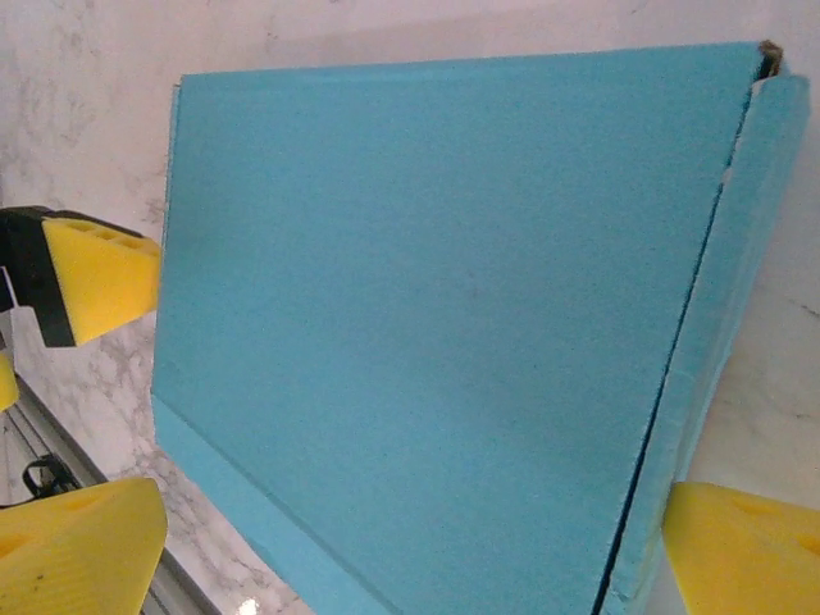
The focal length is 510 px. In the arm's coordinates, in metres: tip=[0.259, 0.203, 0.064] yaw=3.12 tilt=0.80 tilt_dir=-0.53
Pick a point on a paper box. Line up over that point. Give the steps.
Paper box: at (436, 322)
Where the gripper would land: (474, 475)
Error right in the image ≈ -0.012 m
Error up in the image ≈ 0.032 m
Image right, in the arm's axes = (cos(yaw), sin(yaw)) = (cos(3.12), sin(3.12)) = (-1.000, 0.022)
Image up, in the arm's axes = (-sin(yaw), cos(yaw)) = (-0.022, -1.000)
Move = error right × image right + error up × image up = -0.012 × (-1.000, 0.022) + 0.032 × (-0.022, -1.000) = (0.011, -0.032) m
Target = tip + move = (0.259, 0.203) + (0.011, -0.032) = (0.270, 0.171) m
Length of the move = √(0.011² + (-0.032)²) = 0.034 m
Lined up before the move (within 0.02 m)? 0.034 ≥ 0.02, so no
